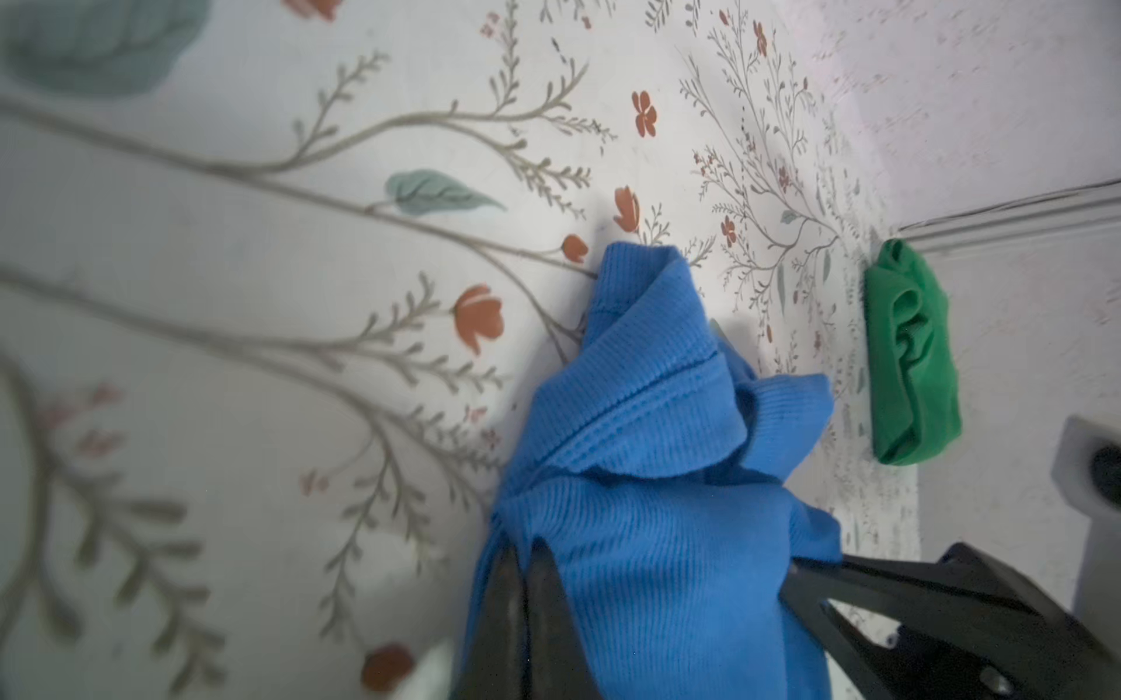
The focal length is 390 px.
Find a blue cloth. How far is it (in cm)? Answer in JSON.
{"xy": [663, 445], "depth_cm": 10.5}
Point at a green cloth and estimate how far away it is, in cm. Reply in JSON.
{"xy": [916, 419], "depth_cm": 33.8}
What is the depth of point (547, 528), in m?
0.088
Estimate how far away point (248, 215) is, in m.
0.068
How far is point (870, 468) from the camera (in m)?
0.321
